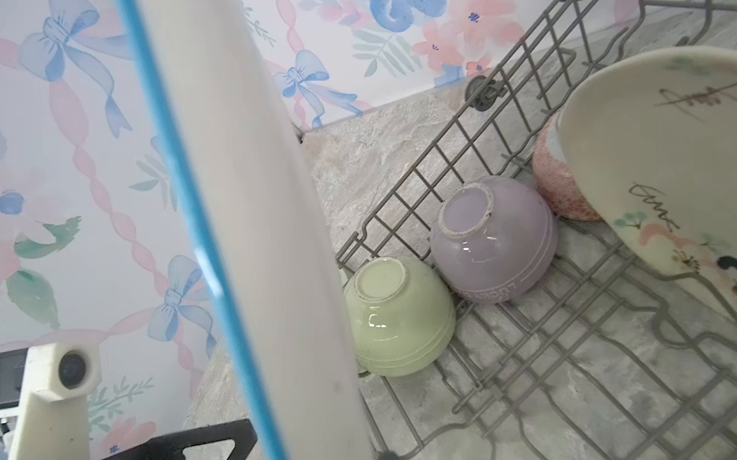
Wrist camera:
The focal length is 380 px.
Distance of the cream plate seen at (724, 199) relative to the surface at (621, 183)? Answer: 5.3 centimeters
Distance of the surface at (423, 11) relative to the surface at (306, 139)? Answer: 34.7 centimeters
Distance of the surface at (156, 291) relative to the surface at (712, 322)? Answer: 70.4 centimeters
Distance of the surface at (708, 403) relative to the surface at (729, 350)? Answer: 3.5 centimeters
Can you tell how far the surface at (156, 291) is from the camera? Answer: 63.4 centimeters
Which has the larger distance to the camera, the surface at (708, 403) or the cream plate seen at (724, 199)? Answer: the surface at (708, 403)
